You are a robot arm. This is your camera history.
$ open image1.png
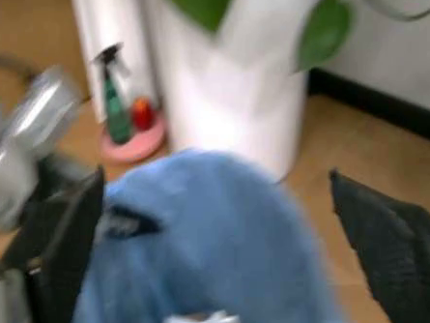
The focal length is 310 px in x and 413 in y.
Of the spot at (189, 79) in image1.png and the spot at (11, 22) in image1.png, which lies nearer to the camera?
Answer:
The spot at (189, 79) in image1.png.
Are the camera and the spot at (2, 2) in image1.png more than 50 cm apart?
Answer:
Yep.
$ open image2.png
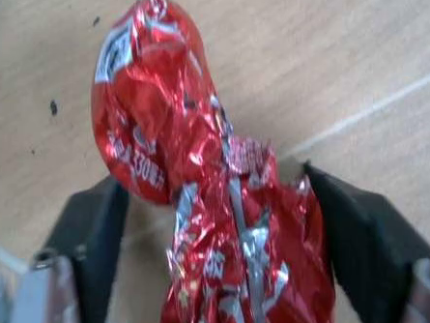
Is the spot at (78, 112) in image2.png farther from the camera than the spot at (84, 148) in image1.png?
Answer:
Nope.
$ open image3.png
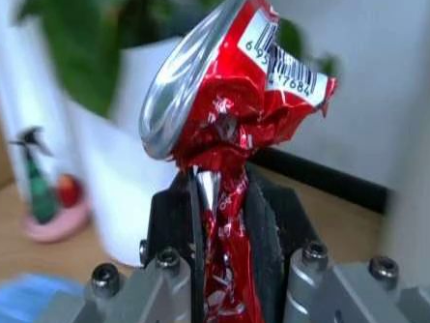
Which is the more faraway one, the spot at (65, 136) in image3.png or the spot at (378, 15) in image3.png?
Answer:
The spot at (65, 136) in image3.png.
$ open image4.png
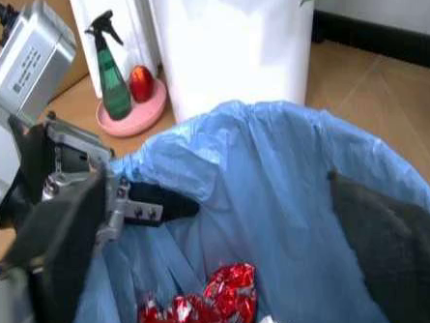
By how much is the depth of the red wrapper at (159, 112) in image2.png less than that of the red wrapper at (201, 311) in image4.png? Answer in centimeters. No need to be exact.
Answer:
15 cm.
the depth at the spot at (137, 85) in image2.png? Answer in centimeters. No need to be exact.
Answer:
10 cm.
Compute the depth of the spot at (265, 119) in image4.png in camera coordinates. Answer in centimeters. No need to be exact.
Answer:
21 cm.
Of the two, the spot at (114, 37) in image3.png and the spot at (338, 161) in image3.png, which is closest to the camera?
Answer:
The spot at (114, 37) in image3.png.
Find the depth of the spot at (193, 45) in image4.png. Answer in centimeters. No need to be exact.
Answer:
61 cm.
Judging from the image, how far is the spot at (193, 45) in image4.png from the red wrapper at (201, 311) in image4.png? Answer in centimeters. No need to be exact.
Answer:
45 cm.
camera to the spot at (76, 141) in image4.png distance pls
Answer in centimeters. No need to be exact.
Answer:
19 cm.
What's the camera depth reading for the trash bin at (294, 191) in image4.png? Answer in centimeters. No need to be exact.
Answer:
22 cm.
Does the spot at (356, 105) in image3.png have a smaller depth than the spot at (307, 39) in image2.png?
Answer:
Nope.
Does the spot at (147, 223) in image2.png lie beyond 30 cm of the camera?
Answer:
Nope.
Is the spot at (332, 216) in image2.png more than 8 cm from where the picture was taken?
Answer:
Yep.
